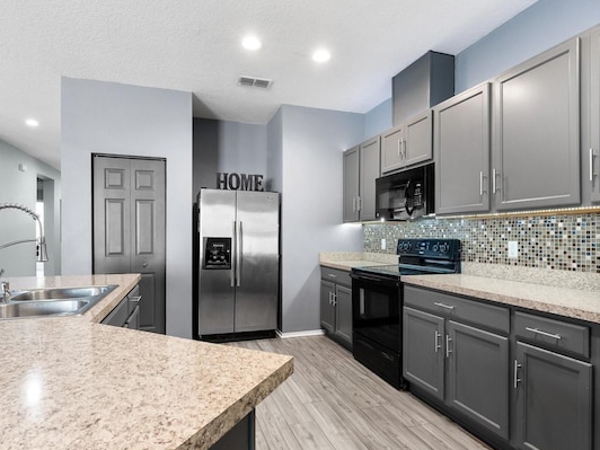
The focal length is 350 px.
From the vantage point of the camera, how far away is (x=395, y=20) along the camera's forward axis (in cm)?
256

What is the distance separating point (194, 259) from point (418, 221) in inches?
98.6

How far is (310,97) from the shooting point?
13.0 ft

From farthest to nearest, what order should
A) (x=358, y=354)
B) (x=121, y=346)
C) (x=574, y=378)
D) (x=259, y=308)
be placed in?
(x=259, y=308) > (x=358, y=354) > (x=574, y=378) > (x=121, y=346)

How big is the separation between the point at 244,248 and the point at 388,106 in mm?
2294

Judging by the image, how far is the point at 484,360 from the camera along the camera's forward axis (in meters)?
1.96

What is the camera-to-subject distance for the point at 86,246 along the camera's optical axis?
3404mm

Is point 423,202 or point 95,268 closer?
point 423,202

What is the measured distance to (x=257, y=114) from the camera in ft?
14.7

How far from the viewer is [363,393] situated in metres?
2.66

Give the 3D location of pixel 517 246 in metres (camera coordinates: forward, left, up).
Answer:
(2.48, -1.51, -0.15)

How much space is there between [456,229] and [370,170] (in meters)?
1.13

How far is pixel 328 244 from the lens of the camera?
4.32 meters

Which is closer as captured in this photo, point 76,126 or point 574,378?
point 574,378

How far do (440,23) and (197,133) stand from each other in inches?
124

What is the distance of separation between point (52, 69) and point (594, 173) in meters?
4.20

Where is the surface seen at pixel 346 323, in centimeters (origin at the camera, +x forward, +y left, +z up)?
(359, -48, -101)

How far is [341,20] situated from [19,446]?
111 inches

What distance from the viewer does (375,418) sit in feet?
7.50

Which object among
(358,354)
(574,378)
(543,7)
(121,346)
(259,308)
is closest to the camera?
(121,346)

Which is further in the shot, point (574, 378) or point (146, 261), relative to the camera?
point (146, 261)

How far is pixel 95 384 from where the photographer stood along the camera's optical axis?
0.71 m

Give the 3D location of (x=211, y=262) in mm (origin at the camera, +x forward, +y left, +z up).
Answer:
(3843, 980, -414)
